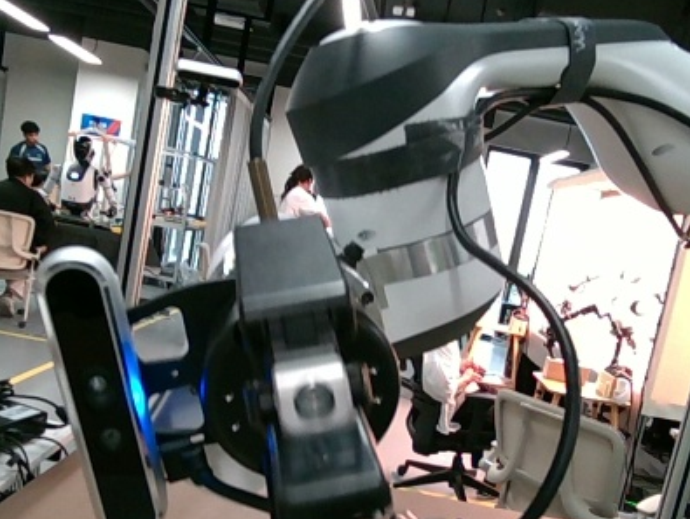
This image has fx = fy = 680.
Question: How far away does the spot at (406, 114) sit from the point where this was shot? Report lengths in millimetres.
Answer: 381mm.

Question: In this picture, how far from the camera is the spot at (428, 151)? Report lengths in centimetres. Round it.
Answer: 38cm.

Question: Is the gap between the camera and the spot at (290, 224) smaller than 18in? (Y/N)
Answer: Y.

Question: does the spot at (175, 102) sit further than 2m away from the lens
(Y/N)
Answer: N.

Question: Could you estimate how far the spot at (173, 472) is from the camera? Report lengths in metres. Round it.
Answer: 0.20m.

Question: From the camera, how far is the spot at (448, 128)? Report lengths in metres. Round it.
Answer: 0.38m.

